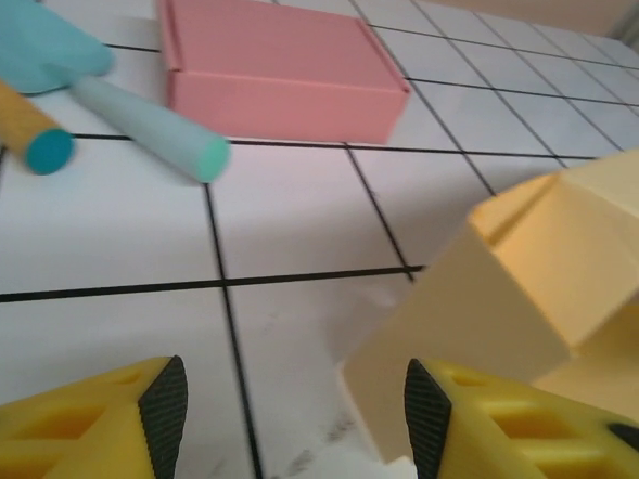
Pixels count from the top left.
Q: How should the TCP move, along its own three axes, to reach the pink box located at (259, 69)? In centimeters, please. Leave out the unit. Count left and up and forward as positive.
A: (2.0, 4.1, 19.3)
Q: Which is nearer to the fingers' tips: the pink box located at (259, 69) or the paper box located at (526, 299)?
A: paper box
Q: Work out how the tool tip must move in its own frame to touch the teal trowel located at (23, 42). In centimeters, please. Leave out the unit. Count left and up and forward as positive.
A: (16.1, 5.5, 20.4)
